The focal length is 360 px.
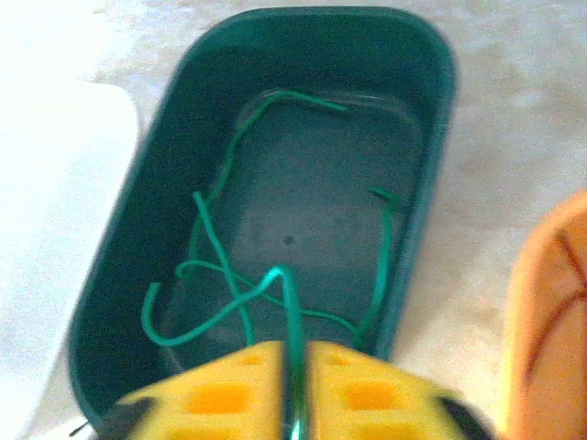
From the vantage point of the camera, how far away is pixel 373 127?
23.6 centimetres

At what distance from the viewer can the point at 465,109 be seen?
8.82 inches

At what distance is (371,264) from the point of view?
0.697 ft

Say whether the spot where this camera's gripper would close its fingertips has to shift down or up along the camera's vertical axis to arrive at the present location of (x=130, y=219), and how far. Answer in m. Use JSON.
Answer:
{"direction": "up", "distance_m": 0.038}

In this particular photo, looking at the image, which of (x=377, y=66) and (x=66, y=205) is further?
(x=66, y=205)

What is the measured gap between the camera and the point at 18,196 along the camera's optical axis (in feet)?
1.100

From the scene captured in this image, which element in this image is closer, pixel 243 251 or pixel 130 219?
pixel 130 219

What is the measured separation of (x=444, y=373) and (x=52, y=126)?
1.295 feet

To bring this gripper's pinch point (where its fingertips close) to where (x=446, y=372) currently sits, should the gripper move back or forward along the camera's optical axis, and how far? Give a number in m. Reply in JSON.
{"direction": "forward", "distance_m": 0.095}

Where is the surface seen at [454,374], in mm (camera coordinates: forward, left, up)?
(187, -84, -79)

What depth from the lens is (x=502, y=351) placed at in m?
0.183

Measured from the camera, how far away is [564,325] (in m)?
0.174

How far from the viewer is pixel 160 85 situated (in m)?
0.319

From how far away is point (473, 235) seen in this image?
0.665 ft

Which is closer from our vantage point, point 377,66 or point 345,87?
point 377,66

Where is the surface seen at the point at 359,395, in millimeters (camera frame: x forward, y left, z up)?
(71, -13, -34)

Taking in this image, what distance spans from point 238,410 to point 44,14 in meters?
0.529

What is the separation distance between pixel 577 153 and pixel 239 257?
207 mm

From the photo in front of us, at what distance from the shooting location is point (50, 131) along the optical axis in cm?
34.9

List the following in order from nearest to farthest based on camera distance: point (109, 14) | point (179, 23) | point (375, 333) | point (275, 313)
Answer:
point (375, 333)
point (275, 313)
point (179, 23)
point (109, 14)

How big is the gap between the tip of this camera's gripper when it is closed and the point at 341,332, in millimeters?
121

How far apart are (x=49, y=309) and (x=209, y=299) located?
147 mm

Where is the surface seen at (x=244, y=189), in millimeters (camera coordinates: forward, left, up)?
(256, 35, 25)

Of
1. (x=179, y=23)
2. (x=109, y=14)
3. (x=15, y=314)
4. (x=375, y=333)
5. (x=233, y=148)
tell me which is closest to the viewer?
(x=375, y=333)

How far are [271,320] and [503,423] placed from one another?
0.133 metres

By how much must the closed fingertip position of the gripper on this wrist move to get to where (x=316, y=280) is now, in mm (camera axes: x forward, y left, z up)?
(128, -14, 0)

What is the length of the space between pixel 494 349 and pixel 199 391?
0.171 m
